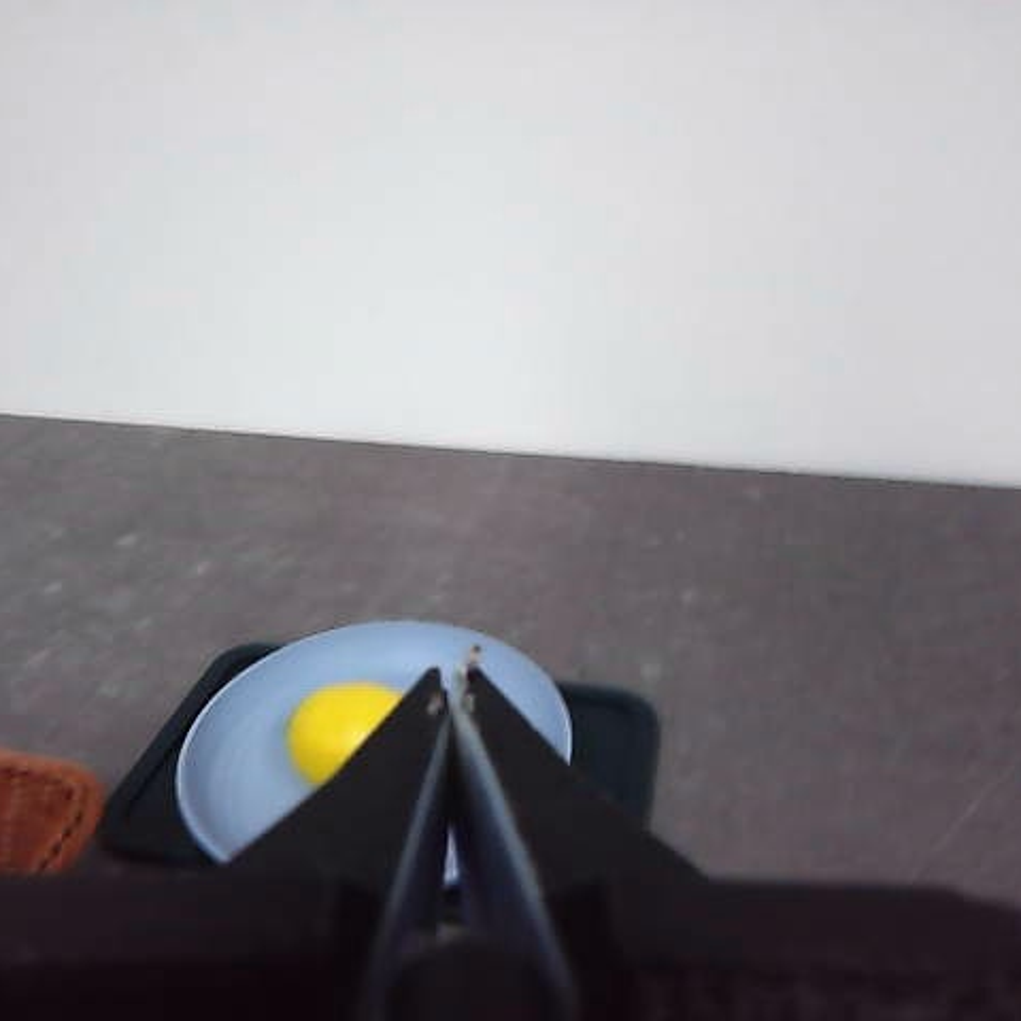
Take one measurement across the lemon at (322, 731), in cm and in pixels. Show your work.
Real size ≈ 5.2 cm
Edge pixels: (294, 760), (371, 683)
Size in pixels = √((371 − 294)² + (760 − 683)²) = 109 px
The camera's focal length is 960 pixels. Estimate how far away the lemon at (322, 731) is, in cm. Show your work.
Depth = focal length × real size ÷ size in pixels = 960 × 5.2 ÷ 109 = 45.8 cm
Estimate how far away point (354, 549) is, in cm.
70.9
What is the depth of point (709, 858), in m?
0.45
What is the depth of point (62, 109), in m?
0.81
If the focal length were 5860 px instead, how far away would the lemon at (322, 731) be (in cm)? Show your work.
Depth = focal length × real size ÷ size in pixels = 5860 × 5.2 ÷ 109 = 279.6 cm
